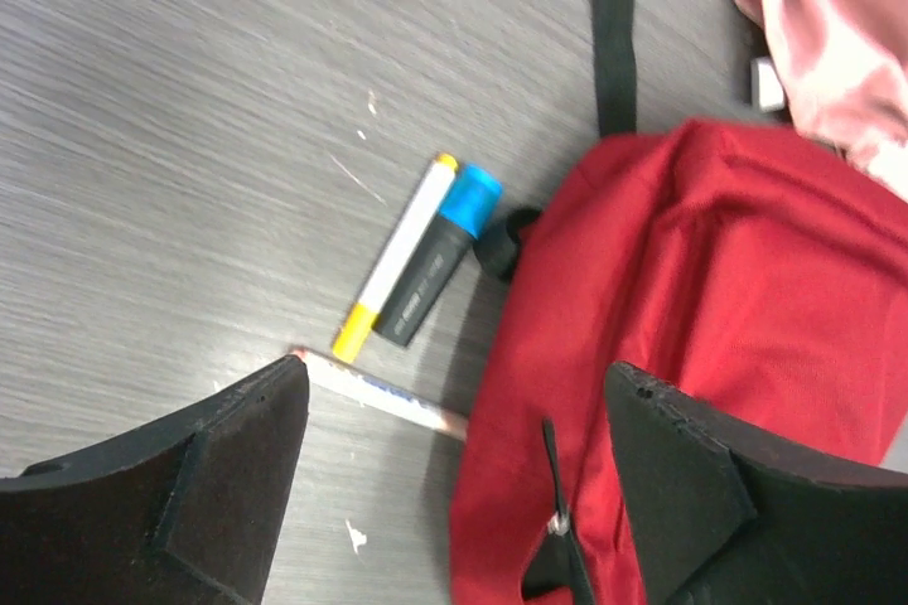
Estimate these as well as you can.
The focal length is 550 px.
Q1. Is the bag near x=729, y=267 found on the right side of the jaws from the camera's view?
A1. yep

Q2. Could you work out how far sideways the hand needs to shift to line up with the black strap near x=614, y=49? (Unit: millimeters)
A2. 94mm to the right

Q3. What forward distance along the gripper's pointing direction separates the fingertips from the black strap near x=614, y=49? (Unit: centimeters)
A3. about 24.8cm

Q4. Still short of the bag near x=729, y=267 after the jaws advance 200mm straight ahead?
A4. nope

